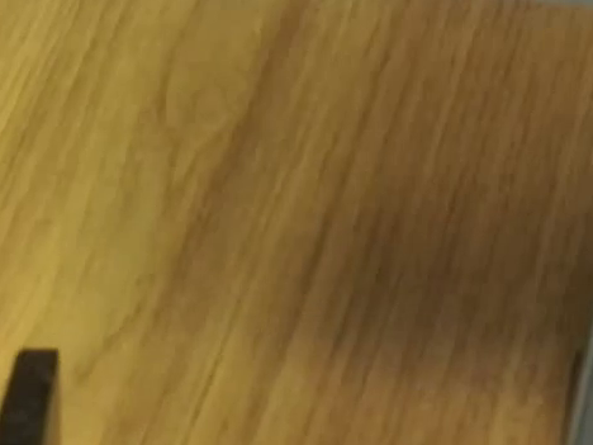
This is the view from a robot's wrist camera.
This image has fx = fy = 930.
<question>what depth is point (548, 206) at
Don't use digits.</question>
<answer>Nineteen centimetres.</answer>
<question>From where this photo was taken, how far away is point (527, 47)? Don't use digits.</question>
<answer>Twenty-one centimetres.</answer>
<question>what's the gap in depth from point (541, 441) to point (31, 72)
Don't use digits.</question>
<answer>Five centimetres.</answer>
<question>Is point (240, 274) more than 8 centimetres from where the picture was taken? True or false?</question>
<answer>True.</answer>
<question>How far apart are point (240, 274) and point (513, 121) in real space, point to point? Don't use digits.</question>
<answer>Six centimetres.</answer>
